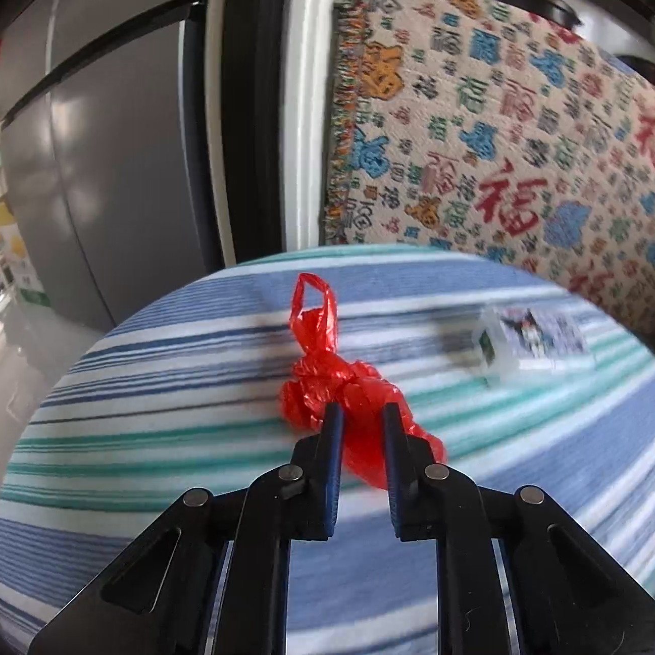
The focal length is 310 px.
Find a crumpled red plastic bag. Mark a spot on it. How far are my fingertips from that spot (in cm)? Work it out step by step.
Where the fingertips would meet: at (360, 415), depth ≈ 13.1 cm
Crumpled red plastic bag: at (353, 397), depth ≈ 13.3 cm
Ahead = object depth − fingertip depth = 13.3 − 13.1 = 0.2 cm
Right of the fingertips ≈ -0.3 cm
Down from the fingertips ≈ -0.7 cm
Straight-line distance = √(ahead² + right² + down²) = √(0.2² + (-0.3)² + (-0.7)²) = 0.8 cm
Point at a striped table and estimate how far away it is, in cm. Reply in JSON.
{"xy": [161, 443], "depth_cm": 13.7}
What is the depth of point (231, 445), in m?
0.146
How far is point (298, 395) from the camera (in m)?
0.150
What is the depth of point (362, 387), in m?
0.136
